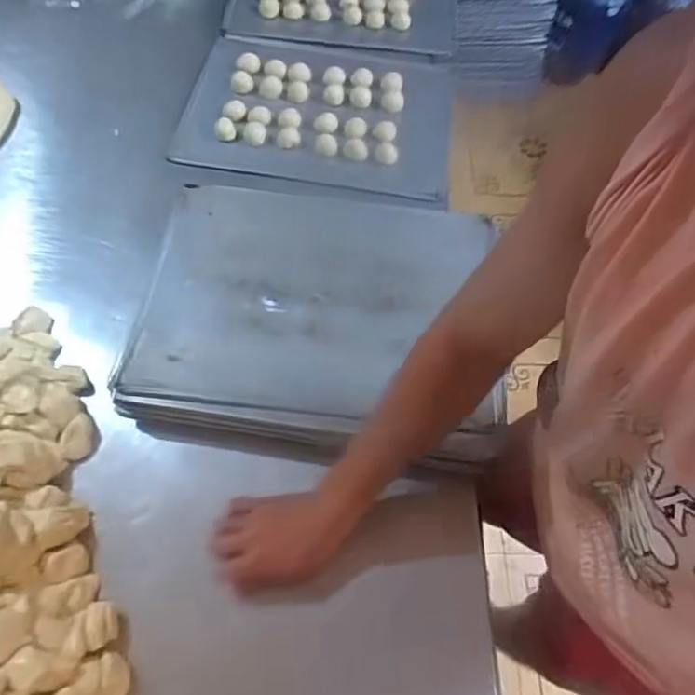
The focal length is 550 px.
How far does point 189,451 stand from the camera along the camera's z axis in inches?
26.50

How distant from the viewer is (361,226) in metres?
0.779

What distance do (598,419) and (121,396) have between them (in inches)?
20.12

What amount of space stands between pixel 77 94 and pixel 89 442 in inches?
27.53

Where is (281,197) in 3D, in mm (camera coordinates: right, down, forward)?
(-96, -220, 805)

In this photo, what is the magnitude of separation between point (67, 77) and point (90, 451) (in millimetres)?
752

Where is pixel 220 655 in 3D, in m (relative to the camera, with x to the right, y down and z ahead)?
(-0.135, 0.328, 0.586)

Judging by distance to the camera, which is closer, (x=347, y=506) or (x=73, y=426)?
(x=347, y=506)

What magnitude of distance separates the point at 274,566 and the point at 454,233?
0.505 metres

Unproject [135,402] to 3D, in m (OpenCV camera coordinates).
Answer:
(-0.246, 0.063, 0.638)

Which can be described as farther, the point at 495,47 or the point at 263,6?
the point at 495,47

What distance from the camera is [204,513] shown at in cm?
64.4

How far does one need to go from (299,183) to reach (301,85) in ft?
0.750

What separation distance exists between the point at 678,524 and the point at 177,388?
0.513 m

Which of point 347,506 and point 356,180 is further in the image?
point 356,180

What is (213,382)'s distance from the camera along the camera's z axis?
65.0cm

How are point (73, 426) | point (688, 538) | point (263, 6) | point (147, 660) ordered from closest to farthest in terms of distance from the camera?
point (688, 538) → point (147, 660) → point (73, 426) → point (263, 6)

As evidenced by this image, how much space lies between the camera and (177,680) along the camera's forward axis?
22.33 inches

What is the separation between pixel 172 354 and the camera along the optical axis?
67.2 centimetres

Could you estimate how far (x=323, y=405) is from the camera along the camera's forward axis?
643 millimetres

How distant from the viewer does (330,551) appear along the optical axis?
1.945ft

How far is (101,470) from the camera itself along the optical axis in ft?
2.145

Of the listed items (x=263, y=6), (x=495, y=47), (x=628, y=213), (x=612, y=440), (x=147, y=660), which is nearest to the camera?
(x=628, y=213)
